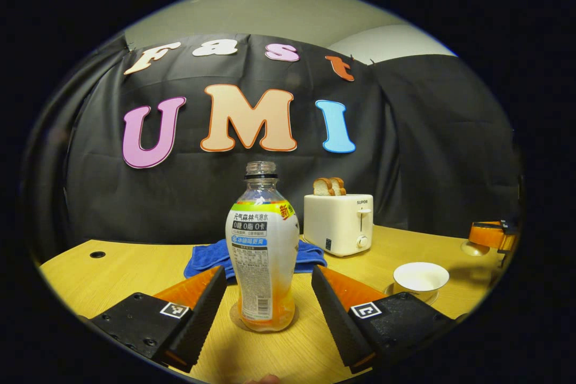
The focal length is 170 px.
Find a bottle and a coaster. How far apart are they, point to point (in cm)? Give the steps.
Bottle: at (262, 224), depth ≈ 12.3 cm
Coaster: at (236, 319), depth ≈ 16.4 cm
Gap in the image plane ≈ 16.5 cm
Depth gap = 16.4 − 12.3 = 4.1 cm
Straight-line distance = √(gap in the image plane² + depth gap²) = √(16.5² + 4.1²) = 17.0 cm
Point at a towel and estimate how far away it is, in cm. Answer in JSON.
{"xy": [210, 255], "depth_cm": 35.5}
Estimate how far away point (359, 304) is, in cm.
7.3
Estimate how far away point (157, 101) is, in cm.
55.0
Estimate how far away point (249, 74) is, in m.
0.639
